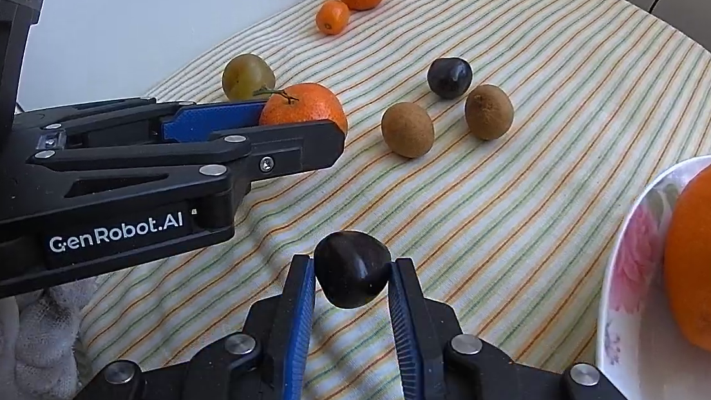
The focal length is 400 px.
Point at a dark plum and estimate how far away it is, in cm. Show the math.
Pixel: (351, 269)
Edge pixels: (335, 232), (371, 300)
Apparent size = √((371 - 335)² + (300 - 232)²) = 77 px
True size ≈ 2.4 cm
Depth = focal length · true size / apparent size = 400 · 2.4 / 77 = 12.5 cm
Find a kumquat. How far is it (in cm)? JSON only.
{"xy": [332, 17], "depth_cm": 27.2}
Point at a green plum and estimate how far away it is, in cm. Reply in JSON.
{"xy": [246, 76], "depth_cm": 22.9}
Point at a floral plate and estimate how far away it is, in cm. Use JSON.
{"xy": [628, 277], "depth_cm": 11.2}
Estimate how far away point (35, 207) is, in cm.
6.5
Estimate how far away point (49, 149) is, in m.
0.097
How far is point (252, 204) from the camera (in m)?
0.193
